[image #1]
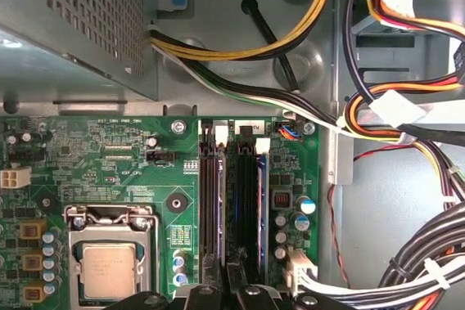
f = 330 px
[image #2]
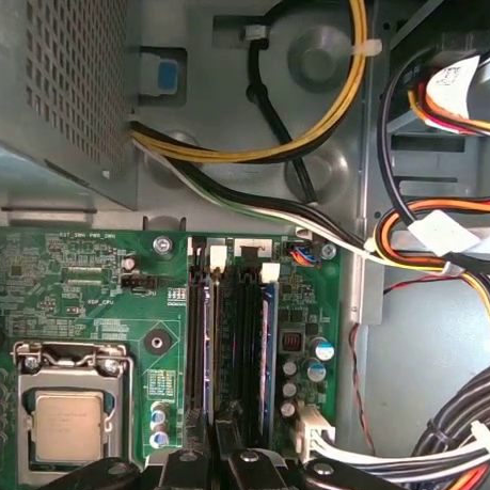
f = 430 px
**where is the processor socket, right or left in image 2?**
left

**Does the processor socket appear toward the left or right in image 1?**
left

